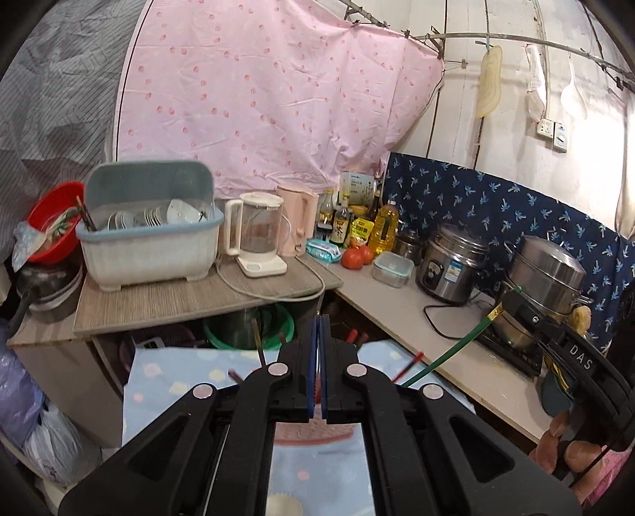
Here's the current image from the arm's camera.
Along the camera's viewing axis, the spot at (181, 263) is 56.0cm out.
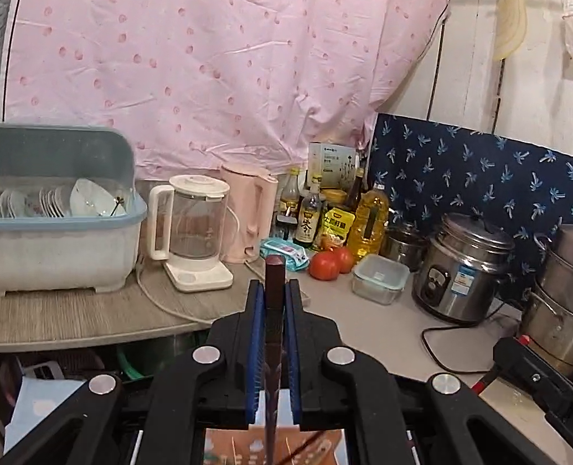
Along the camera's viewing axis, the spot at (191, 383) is 6.7cm out.
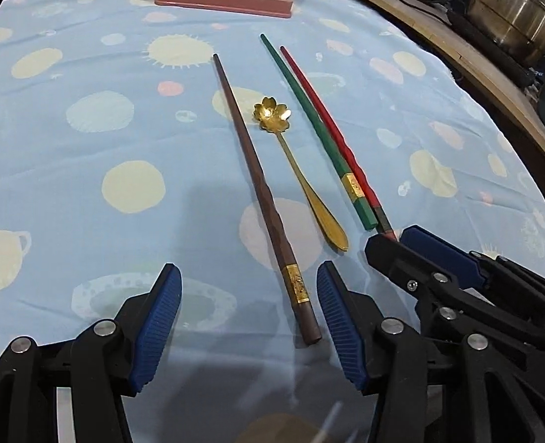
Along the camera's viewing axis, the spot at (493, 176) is 27.0cm out.
